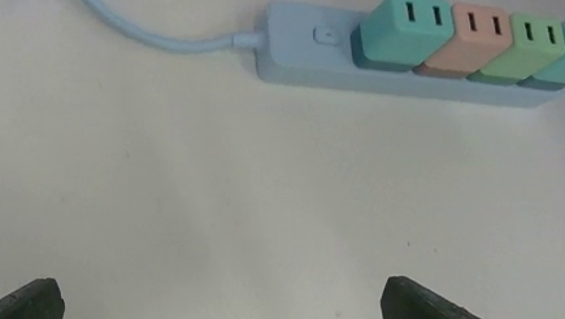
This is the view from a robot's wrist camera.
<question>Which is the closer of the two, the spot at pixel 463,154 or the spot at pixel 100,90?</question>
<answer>The spot at pixel 100,90.</answer>
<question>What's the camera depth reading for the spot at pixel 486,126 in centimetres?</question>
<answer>Roughly 42.4 cm.</answer>
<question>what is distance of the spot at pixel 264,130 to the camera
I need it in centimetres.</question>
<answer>Roughly 35.0 cm.</answer>
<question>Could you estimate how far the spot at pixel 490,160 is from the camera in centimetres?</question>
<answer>Roughly 41.5 cm.</answer>
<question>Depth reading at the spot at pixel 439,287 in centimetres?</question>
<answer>Roughly 36.5 cm.</answer>
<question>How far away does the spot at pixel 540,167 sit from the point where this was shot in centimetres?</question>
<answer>Roughly 43.2 cm.</answer>
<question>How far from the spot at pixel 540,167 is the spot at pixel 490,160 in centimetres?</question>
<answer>Roughly 4.6 cm.</answer>
